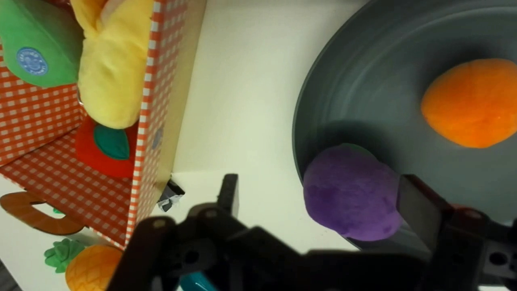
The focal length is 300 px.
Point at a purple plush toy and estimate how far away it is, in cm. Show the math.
Position in the image: (350, 183)
Edge pixels: (348, 144), (354, 238)
Apparent size = √((354 − 348)² + (238 − 144)²) = 94 px
Actual size ≈ 7.3 cm
Distance = focal length × actual size ÷ apparent size = 300 × 7.3 ÷ 94 = 23.3 cm
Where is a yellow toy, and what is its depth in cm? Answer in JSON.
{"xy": [114, 20], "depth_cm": 19.3}
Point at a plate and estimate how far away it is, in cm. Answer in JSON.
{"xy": [404, 39], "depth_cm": 20.4}
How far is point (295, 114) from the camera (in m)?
0.230
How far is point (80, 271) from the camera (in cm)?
44.2
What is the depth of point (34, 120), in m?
0.318
